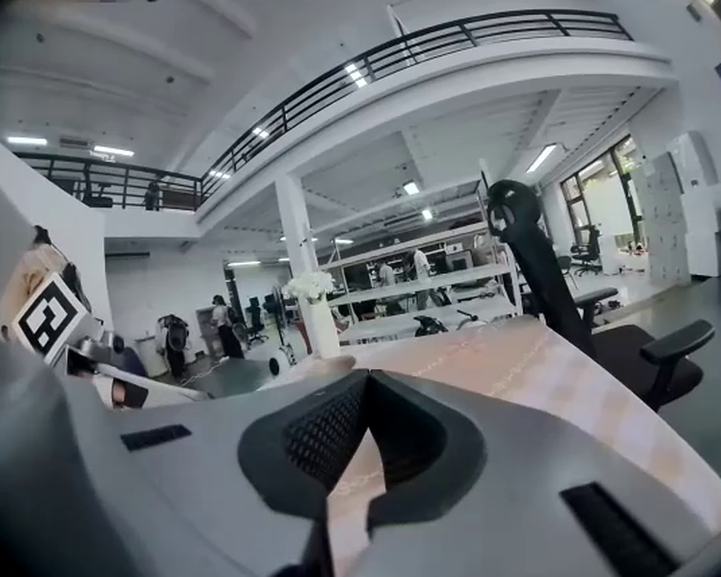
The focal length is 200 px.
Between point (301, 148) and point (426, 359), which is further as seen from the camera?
point (301, 148)

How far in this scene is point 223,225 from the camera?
319.2 cm

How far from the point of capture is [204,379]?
2814 mm

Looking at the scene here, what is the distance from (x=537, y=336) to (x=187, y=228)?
4.75 meters

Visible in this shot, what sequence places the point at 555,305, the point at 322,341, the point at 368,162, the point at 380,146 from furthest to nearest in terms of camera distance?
the point at 368,162
the point at 380,146
the point at 322,341
the point at 555,305

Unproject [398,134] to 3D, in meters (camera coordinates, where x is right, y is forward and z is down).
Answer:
(0.453, 2.093, -1.919)

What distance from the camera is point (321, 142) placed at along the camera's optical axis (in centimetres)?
187.3

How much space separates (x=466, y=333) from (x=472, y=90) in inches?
81.50

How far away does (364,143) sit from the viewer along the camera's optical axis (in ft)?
6.12

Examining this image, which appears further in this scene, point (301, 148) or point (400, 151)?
point (400, 151)

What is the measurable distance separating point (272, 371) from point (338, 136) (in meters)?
2.48

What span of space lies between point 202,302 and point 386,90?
5.26 metres

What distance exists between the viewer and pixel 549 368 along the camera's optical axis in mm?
239

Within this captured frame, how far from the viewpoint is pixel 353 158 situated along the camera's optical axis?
2.52m

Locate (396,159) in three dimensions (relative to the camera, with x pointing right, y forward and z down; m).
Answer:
(0.538, 2.697, -1.951)

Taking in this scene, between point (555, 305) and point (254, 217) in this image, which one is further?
point (254, 217)

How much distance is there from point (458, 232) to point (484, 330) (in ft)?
4.42

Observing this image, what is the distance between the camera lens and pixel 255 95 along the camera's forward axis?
3271 millimetres

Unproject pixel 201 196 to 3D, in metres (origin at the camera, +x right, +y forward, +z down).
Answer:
(-3.270, 3.321, -1.794)

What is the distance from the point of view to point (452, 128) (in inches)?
78.05

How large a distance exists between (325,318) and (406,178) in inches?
140.66

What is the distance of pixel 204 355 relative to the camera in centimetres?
393.4

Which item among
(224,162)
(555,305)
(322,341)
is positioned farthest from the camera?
(224,162)
